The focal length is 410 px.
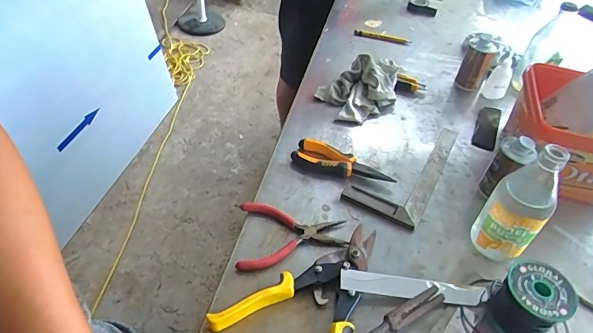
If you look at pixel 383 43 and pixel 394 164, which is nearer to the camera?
pixel 394 164

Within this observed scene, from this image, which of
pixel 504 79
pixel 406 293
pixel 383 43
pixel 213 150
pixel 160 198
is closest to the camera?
pixel 406 293

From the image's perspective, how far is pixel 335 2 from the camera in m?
1.08

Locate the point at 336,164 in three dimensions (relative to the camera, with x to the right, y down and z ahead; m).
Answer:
(0.062, -0.004, 0.631)

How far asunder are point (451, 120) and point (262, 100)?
134.2 centimetres

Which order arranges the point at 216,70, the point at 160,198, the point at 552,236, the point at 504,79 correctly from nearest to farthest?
1. the point at 552,236
2. the point at 504,79
3. the point at 160,198
4. the point at 216,70

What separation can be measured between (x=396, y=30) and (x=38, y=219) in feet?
2.98

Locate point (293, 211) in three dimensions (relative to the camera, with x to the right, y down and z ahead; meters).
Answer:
(-0.004, 0.064, 0.576)

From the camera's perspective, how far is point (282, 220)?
56.0cm

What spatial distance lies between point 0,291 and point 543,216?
1.721 ft

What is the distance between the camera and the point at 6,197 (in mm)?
308

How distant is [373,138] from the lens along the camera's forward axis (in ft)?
2.31

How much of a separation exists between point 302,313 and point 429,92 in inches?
20.65

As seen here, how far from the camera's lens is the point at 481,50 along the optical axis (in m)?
0.80

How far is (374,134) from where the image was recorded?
711 millimetres

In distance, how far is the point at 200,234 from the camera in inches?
56.58

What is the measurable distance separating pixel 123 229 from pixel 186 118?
2.074 feet

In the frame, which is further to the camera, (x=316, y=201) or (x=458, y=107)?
(x=458, y=107)

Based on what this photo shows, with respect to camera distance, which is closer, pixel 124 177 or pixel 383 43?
pixel 383 43

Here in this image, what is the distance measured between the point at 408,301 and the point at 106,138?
1.77 metres

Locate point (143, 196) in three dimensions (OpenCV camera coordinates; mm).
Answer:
(-578, 112, 1552)

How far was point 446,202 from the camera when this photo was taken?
61.0 cm

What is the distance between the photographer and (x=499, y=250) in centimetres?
52.1
